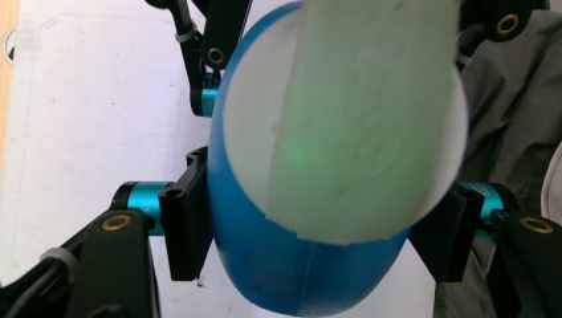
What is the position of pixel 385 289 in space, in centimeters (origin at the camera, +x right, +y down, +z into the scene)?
(11.4, 14.4, 31.5)

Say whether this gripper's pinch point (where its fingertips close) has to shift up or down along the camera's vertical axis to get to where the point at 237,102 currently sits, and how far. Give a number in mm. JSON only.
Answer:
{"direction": "up", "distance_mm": 20}

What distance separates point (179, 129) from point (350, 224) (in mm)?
296

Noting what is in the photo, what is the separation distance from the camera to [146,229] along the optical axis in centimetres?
6.8

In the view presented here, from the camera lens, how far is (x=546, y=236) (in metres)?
0.062

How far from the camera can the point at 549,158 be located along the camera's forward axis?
1.023 ft

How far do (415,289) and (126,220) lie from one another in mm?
333

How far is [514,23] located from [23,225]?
447mm

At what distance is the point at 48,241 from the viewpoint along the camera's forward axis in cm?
32.1

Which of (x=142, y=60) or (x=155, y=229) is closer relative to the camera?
(x=155, y=229)

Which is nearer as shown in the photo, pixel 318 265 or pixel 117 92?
pixel 318 265

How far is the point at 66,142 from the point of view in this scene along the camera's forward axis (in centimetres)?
32.4

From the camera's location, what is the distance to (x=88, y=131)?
324 millimetres

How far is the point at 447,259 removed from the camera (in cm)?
8.0

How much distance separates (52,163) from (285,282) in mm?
358

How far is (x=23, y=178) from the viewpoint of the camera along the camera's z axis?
0.323 m

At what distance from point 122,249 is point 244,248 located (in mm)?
31

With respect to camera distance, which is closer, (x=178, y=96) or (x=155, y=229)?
(x=155, y=229)

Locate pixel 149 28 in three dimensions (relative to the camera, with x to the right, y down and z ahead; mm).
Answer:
(-151, -150, 327)

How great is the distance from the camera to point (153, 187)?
0.084 metres

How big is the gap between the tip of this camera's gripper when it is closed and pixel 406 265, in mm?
264

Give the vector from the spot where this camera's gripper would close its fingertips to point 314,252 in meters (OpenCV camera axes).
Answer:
(-0.001, 0.016, -0.040)

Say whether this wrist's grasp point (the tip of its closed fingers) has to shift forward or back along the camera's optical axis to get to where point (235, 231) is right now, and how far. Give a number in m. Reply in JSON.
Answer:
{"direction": "back", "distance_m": 0.034}

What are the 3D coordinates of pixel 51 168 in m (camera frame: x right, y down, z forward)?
(-0.261, 0.011, 0.323)

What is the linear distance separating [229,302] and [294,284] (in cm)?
27.6
